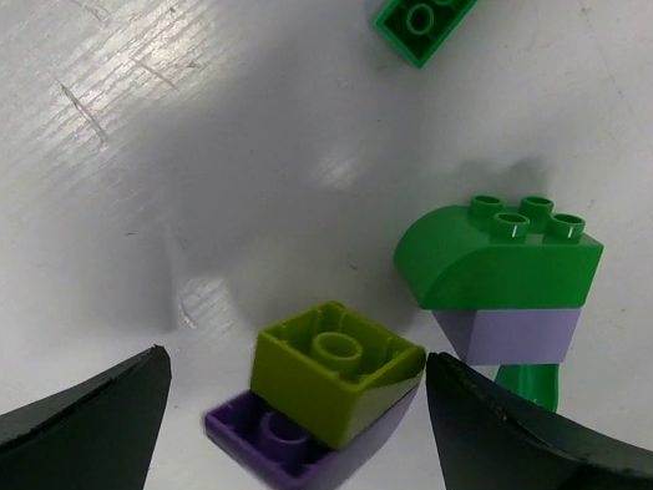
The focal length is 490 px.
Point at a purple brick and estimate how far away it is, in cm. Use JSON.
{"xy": [487, 337], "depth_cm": 13.9}
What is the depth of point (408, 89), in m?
0.131
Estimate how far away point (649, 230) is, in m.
0.160
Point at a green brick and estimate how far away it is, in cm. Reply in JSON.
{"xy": [330, 368], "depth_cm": 12.7}
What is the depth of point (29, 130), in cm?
12.6
